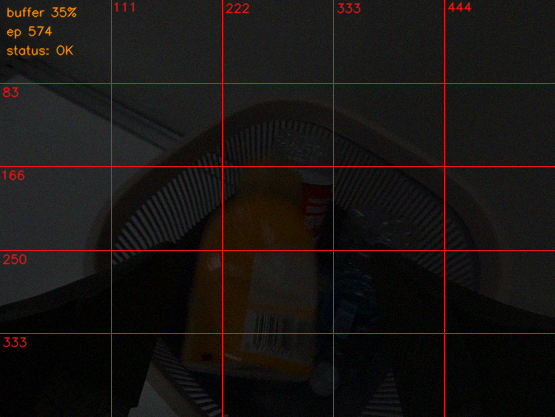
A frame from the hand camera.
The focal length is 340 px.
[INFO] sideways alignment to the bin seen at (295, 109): 1.3 cm right
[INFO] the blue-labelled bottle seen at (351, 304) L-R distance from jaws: 6.6 cm right
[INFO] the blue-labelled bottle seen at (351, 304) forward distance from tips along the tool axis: 5.1 cm
